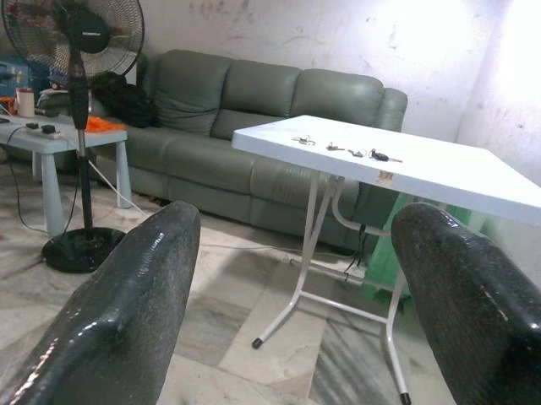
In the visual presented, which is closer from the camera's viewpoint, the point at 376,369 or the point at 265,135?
the point at 265,135

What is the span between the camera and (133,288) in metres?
0.061

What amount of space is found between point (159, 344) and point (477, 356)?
61 millimetres

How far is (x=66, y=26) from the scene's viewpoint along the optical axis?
1102 millimetres

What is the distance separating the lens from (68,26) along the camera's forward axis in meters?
1.099

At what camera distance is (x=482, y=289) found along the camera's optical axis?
0.063 m

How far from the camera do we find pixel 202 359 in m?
1.071

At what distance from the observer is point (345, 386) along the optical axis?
105.9cm

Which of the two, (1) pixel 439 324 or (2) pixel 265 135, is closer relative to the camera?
(1) pixel 439 324

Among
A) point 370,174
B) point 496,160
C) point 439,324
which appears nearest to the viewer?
point 439,324

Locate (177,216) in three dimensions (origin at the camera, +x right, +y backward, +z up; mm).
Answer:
(-23, -87, -5)

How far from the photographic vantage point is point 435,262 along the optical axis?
0.078m

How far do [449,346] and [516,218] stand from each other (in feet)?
2.620

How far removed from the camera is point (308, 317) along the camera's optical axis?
1.321m

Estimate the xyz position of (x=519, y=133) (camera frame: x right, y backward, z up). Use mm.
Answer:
(944, -1304, 242)

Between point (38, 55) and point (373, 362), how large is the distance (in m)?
1.544

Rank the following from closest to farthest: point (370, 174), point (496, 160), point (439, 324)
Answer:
point (439, 324) → point (370, 174) → point (496, 160)

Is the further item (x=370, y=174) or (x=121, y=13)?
(x=121, y=13)

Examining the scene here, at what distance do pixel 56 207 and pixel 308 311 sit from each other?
119.3 cm

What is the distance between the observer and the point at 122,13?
1.211 meters

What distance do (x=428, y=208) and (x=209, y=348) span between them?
3.789 feet

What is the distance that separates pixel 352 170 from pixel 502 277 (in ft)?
2.433

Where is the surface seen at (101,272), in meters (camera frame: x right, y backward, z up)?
(-0.032, -0.065, -0.014)
